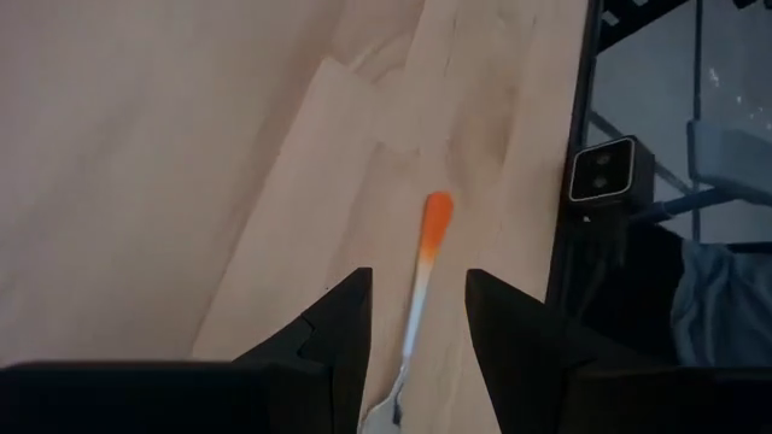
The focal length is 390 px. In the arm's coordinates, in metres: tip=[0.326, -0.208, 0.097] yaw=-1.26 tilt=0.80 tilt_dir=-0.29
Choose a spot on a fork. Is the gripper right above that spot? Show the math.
Fork: pixel (415, 300)
Where the gripper would land: (309, 309)
Offset right in the image ≈ 0.061 m
Offset up in the image ≈ 0.007 m
Image right, in the arm's axes = (cos(yaw), sin(yaw)) = (cos(-1.26), sin(-1.26)) = (0.306, -0.952)
Image up, in the arm's axes = (-sin(yaw), cos(yaw)) = (0.952, 0.306)
Move = offset right × image right + offset up × image up = 0.061 × (0.306, -0.952) + 0.007 × (0.952, 0.306) = (0.025, -0.056) m
Goal = tip + move = (0.326, -0.208) + (0.025, -0.056) = (0.351, -0.264) m
Distance to move = √(0.025² + (-0.056)²) = 0.061 m
Lined up (within 0.02 m)? 0.061 ≥ 0.02, so no
